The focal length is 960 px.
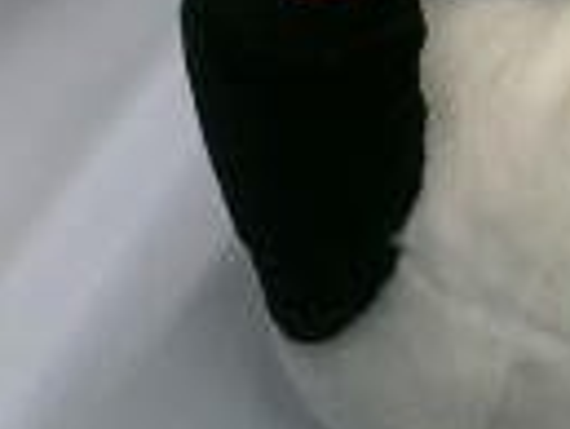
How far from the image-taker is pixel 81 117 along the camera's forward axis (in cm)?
33.1

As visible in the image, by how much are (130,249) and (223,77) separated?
129mm

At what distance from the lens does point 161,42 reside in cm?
35.4

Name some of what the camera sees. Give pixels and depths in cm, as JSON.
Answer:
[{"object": "panda", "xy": [528, 271], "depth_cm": 18.1}]

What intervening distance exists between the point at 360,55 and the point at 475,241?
4.1 centimetres

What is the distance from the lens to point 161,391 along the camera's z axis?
0.27 metres

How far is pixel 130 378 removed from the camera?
0.27 meters

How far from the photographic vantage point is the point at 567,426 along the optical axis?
0.610 ft

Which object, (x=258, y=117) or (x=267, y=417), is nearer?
(x=258, y=117)

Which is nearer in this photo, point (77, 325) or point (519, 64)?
point (519, 64)

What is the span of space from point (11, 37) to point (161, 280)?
0.13 metres

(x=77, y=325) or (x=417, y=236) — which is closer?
(x=417, y=236)

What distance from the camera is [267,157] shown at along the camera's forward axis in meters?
0.18

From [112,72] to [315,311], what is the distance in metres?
0.17

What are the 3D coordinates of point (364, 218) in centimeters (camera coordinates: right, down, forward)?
(1.5, 0.1, 18.5)

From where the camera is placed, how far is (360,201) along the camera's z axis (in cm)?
18.3

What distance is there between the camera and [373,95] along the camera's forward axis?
177 millimetres

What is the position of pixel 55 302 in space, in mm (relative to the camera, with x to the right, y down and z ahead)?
(-69, 27, 284)
